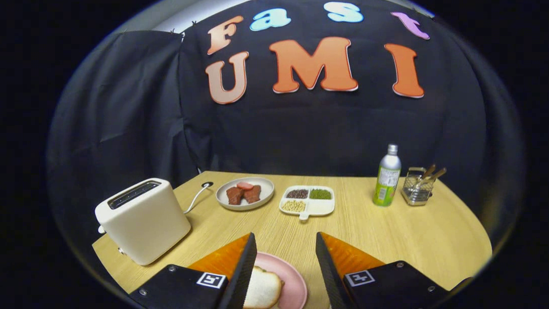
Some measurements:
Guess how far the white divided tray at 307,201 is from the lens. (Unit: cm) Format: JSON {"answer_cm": 47.1}
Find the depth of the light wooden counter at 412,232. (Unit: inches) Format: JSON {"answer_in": 10.0}
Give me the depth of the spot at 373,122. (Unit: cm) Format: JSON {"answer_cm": 59.0}
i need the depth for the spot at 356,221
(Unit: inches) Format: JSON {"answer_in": 14.1}
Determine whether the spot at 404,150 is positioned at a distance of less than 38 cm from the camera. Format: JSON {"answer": false}
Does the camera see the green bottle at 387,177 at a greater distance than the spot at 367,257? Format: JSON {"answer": true}
